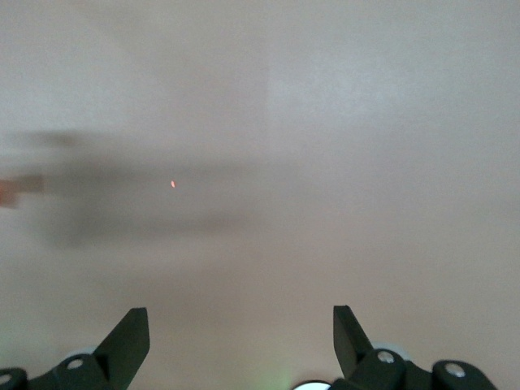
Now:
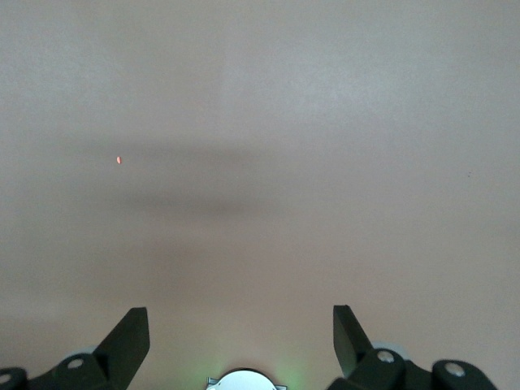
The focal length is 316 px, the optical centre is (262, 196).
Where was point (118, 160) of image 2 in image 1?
[172, 184]
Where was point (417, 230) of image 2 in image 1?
[478, 223]
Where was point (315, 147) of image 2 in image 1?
[366, 151]
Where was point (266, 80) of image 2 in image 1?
[312, 91]
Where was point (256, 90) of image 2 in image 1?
[302, 102]
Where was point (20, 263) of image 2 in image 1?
[85, 293]
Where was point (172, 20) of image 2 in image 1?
[216, 45]
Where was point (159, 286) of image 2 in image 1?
[220, 304]
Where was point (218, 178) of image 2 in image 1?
[271, 192]
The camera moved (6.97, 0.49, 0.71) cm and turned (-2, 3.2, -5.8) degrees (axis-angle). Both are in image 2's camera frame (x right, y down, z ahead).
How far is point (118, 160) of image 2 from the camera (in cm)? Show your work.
Match in image 1: (172, 184)
Lens distortion: small
With the camera's turn undone = (172, 184) rotated by (2, -3.2, 5.8) degrees = (155, 163)
Shift in x = 155 − 118 = 37 px
Pixels from centre = 155 − 262 = -107 px
Depth = (focal length × move right − pixels from centre × move ahead) ÷ shift = (316 × 6.97 − (-107) × 0.71) ÷ 37 = (2202.52 − (-75.97)) ÷ 37 = 2278.49 ÷ 37 = 61.6 cm
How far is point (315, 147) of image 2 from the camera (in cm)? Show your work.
Match in image 1: (366, 151)
Lens distortion: small
With the camera's turn undone = (366, 151) rotated by (2, -3.2, 5.8) degrees = (352, 150)
Shift in x = 352 − 315 = 37 px
Pixels from centre = 352 − 262 = 90 px
Depth = (focal length × move right − pixels from centre × move ahead) ÷ shift = (316 × 6.97 − 90 × 0.71) ÷ 37 = (2202.52 − 63.9) ÷ 37 = 2138.62 ÷ 37 = 57.8 cm
